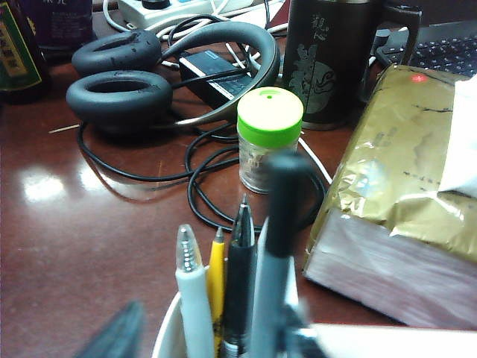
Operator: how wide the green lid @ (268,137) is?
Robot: 4.7 cm
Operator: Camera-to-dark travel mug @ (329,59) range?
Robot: 31.0 cm
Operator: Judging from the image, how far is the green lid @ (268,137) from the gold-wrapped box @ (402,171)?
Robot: 9.4 cm
